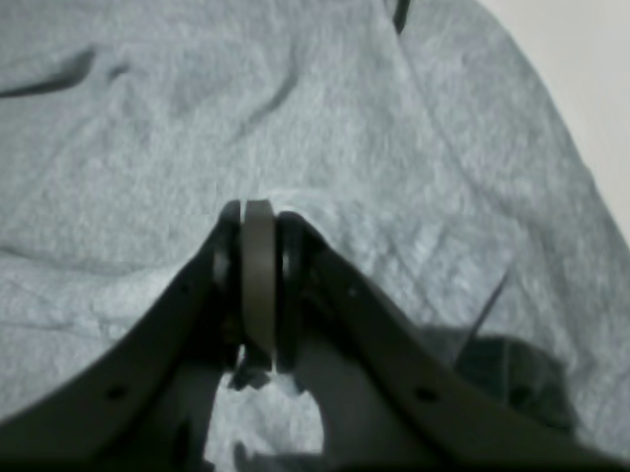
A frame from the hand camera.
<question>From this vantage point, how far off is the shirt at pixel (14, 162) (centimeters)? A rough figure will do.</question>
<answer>26 cm</answer>
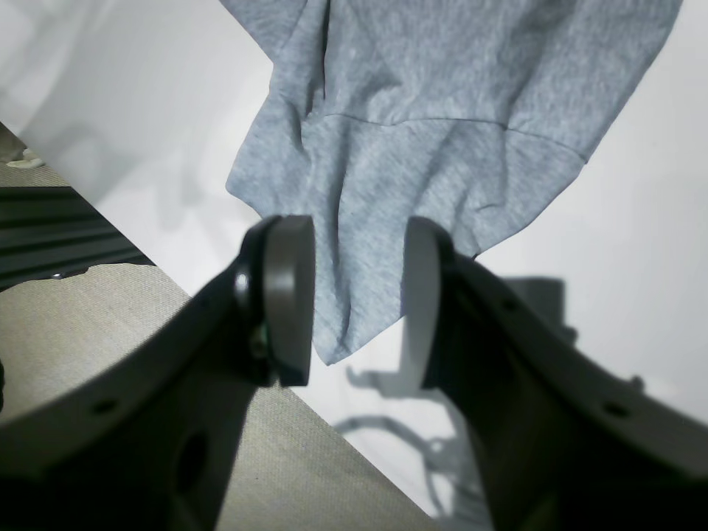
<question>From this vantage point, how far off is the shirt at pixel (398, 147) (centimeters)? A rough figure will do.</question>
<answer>25 cm</answer>
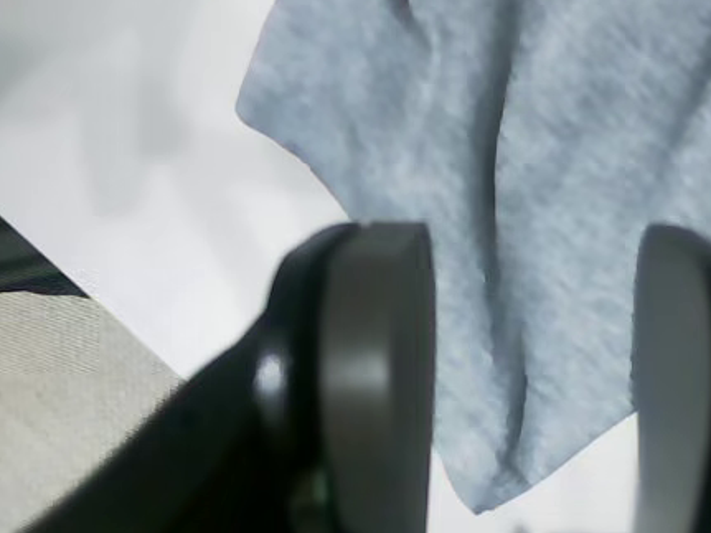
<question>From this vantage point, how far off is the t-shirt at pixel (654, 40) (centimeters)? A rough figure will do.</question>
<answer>24 cm</answer>
